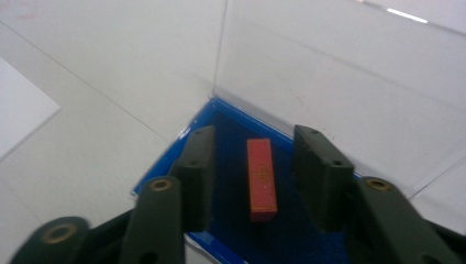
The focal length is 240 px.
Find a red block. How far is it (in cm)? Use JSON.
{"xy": [263, 198], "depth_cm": 10.5}
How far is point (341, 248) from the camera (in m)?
0.125
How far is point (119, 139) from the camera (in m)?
0.179
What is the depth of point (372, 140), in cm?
16.7
